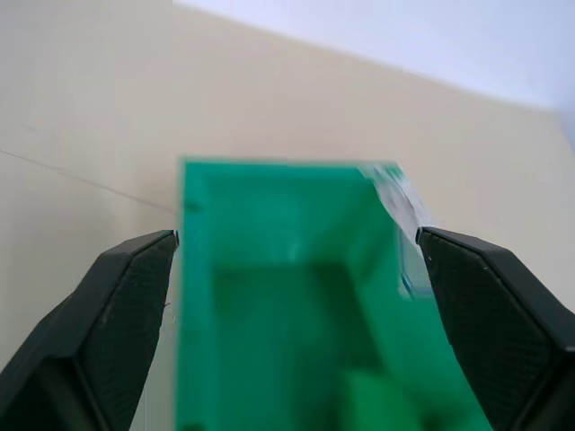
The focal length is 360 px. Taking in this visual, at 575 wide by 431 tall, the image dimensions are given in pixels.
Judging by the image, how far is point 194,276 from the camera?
5.31 inches

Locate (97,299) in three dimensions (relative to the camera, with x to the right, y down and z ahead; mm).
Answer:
(-33, 15, 61)

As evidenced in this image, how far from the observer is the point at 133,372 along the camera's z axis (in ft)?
0.23

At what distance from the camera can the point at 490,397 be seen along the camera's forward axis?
6.9cm

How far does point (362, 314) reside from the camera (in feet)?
0.70

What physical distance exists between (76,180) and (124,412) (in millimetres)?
246

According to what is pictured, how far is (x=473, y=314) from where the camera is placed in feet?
0.24

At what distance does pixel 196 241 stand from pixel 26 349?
9.1 centimetres

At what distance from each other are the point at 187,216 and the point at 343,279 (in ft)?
0.39

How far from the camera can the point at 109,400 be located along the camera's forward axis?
0.201 ft

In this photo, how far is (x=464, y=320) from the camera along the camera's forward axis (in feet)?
0.26

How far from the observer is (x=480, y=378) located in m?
0.07

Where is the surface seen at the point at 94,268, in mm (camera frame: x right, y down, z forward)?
(-37, 11, 69)

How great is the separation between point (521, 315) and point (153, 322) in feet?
0.25

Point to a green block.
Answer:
(382, 400)
